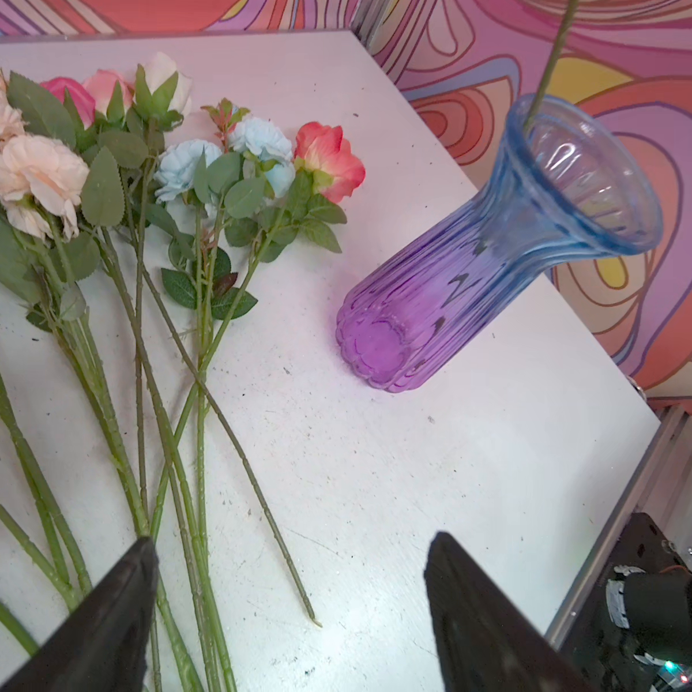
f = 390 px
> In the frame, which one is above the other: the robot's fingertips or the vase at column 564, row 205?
The vase at column 564, row 205
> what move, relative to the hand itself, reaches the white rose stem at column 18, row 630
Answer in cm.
Left 15.2 cm; down 14.7 cm; forward 6.7 cm
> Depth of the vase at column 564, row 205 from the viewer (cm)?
Around 18.3 cm
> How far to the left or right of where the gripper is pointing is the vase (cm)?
Right 13.2 cm
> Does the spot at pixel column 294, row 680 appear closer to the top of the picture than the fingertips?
No
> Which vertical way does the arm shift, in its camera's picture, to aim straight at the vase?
Up
